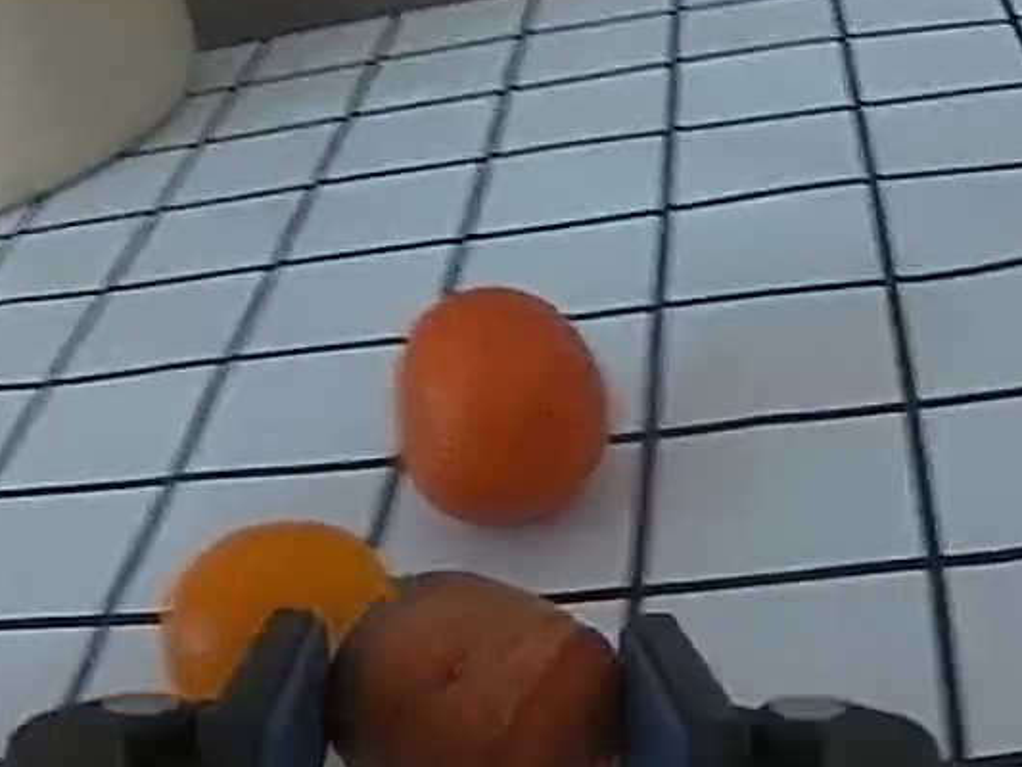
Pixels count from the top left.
### A scan reads the image's pixels row by row starting from the top. Which does it reach first, the orange fruit seen at (503, 386) or the brown fruit seen at (470, 706)?
the orange fruit

### A rope from the camera is just long enough to reach the orange fruit seen at (503, 386). Would it reach the brown fruit seen at (470, 706) too?
yes

### If a depth image from this camera shows near things brighter, would the orange fruit seen at (503, 386) appear darker than the brown fruit seen at (470, 706)?
yes

